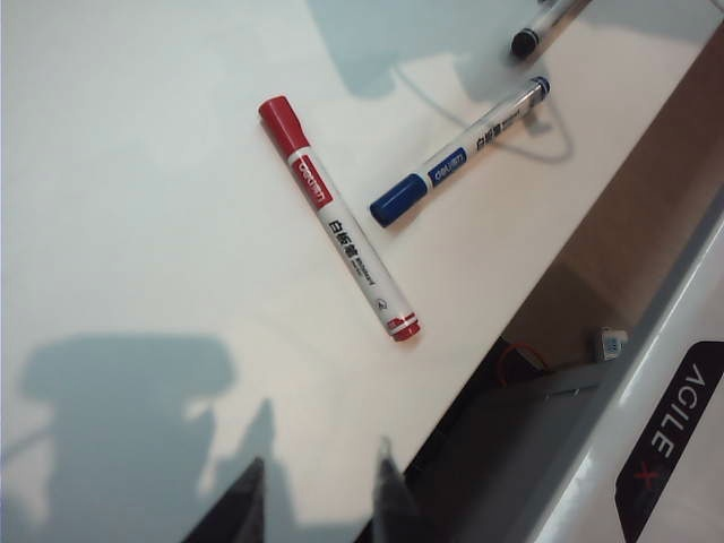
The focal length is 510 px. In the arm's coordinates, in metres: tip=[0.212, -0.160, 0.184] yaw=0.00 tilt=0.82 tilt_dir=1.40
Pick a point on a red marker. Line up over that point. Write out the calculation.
Red marker: at (365, 266)
Where the gripper would land: (288, 449)
Offset right in the picture ≈ 0.033 m
Offset up in the picture ≈ 0.090 m
Picture right, in the arm's axes = (cos(yaw), sin(yaw)) = (cos(0.00), sin(0.00)) = (1.000, 0.000)
Picture up, in the arm's axes = (-sin(yaw), cos(yaw)) = (0.000, 1.000)
Move = offset right · picture right + offset up · picture up = 0.033 · (1.000, 0.000) + 0.090 · (0.000, 1.000) = (0.033, 0.090) m
New position = tip + move = (0.212, -0.160) + (0.033, 0.090) = (0.245, -0.070) m
Length of the move = √(0.033² + 0.090²) = 0.096 m
Already lined up (within 0.02 m)? 0.096 ≥ 0.02, so no
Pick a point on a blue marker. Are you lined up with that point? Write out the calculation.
Blue marker: at (483, 130)
Where the gripper would land: (288, 449)
Offset right in the picture ≈ 0.099 m
Offset up in the picture ≈ 0.177 m
Picture right, in the arm's axes = (cos(yaw), sin(yaw)) = (cos(0.00), sin(0.00)) = (1.000, 0.000)
Picture up, in the arm's axes = (-sin(yaw), cos(yaw)) = (0.000, 1.000)
Move = offset right · picture right + offset up · picture up = 0.099 · (1.000, 0.000) + 0.177 · (0.000, 1.000) = (0.099, 0.177) m
New position = tip + move = (0.212, -0.160) + (0.099, 0.177) = (0.311, 0.017) m
Length of the move = √(0.099² + 0.177²) = 0.203 m
Lined up (within 0.02 m)? 0.203 ≥ 0.02, so no
